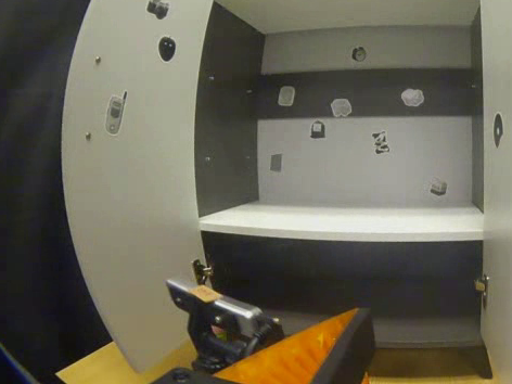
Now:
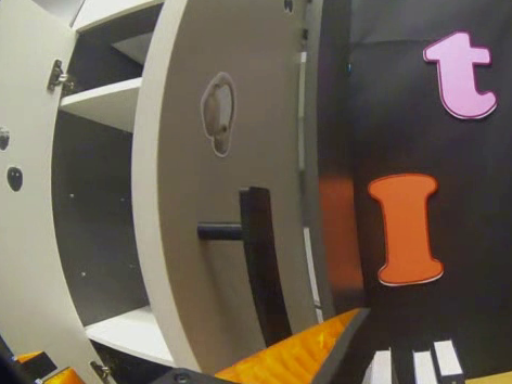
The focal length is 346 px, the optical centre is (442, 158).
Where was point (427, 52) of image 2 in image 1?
out of view
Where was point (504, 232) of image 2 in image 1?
out of view
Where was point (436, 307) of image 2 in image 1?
out of view
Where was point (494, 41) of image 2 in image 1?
out of view
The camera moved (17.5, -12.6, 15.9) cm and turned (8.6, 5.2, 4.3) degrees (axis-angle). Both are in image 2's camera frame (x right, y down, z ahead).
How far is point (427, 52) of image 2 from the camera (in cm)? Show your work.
In image 1: out of view, so can't triangulate
Depth ≈ 86.4 cm
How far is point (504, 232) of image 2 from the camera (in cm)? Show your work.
In image 1: out of view, so can't triangulate
Depth ≈ 81.3 cm
